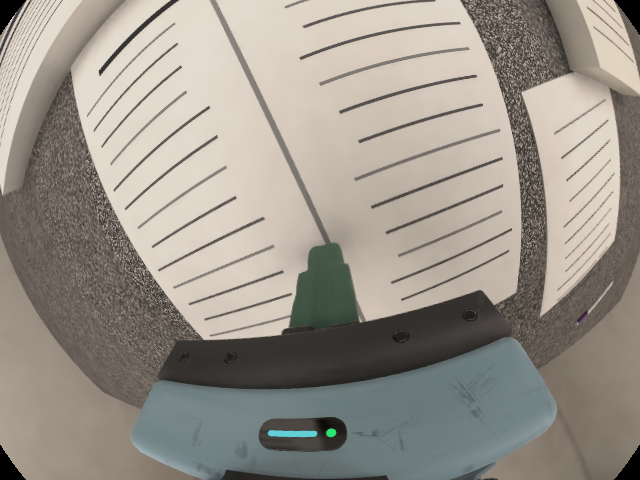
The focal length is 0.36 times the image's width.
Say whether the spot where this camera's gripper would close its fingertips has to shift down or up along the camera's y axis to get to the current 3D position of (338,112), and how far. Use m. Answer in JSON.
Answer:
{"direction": "up", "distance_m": 0.094}

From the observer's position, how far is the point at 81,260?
0.192 meters

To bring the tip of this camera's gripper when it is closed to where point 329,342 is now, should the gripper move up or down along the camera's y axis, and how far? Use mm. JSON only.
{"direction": "down", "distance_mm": 17}

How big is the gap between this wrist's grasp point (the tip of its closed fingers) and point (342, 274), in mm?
43

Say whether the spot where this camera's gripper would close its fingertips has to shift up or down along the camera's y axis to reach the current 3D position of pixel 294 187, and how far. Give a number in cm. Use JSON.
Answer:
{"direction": "up", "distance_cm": 4.8}

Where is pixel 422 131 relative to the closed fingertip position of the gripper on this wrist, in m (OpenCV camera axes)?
(0.066, -0.086, -0.018)

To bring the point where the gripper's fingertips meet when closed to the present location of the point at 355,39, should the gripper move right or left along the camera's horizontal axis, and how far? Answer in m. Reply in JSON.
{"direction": "right", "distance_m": 0.018}

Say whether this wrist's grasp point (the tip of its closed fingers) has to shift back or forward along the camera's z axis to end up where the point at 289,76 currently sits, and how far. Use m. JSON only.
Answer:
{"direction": "back", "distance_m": 0.030}

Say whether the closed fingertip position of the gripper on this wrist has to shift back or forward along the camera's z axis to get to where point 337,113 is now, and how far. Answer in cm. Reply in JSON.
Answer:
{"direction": "back", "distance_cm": 2.0}

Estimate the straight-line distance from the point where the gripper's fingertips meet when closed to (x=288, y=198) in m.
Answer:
0.049

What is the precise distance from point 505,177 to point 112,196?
357 millimetres

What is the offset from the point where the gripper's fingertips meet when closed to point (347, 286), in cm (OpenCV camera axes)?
(0.8, 0.9, -5.1)

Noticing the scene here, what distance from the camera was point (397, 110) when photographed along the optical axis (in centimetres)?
13.0

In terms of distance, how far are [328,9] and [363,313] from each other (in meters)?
0.247

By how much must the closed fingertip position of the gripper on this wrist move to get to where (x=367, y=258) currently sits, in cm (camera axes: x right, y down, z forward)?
(3.2, 0.3, 2.3)

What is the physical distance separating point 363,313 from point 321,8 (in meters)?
0.249

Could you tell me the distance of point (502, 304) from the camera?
204 mm

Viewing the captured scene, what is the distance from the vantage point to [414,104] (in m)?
0.127

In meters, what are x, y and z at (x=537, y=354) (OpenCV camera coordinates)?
(0.440, 0.232, 0.270)

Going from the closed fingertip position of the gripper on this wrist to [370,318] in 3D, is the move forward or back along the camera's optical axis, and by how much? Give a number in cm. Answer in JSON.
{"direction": "forward", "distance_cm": 5.0}
